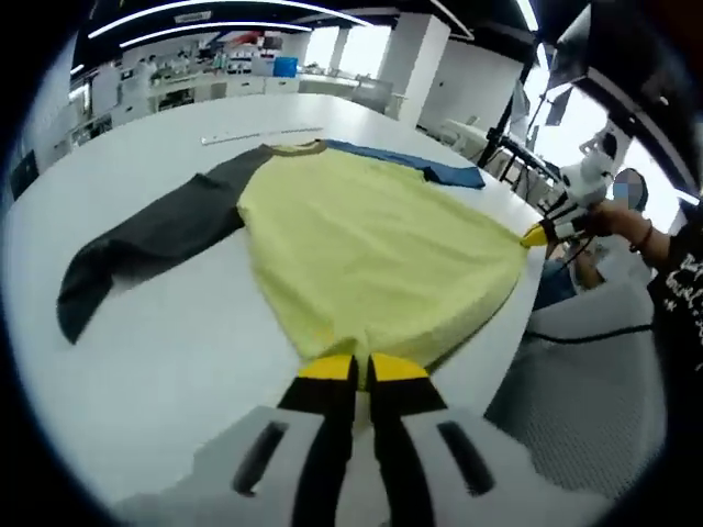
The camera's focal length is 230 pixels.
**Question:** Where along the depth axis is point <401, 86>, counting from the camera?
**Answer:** about 308.9 cm

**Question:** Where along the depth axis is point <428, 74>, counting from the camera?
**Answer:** about 299.2 cm

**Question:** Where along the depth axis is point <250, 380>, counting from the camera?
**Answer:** about 13.0 cm

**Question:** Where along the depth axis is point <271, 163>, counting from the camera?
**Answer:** about 31.8 cm

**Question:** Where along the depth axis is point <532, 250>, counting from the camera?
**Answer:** about 36.5 cm

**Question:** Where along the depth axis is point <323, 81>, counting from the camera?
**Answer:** about 210.8 cm

